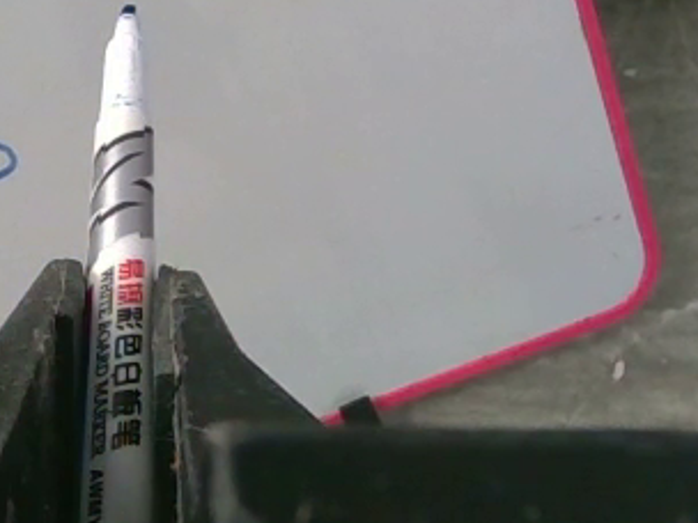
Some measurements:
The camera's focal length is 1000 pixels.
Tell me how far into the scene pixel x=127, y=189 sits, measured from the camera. around 148 mm
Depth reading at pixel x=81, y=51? around 329 mm
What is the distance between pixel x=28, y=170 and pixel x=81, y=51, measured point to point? around 47 mm
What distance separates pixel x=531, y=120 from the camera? around 371 mm
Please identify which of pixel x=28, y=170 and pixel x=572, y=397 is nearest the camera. pixel x=28, y=170
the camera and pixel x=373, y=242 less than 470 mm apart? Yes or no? yes
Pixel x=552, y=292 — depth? around 397 mm
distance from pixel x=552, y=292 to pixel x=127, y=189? around 273 mm
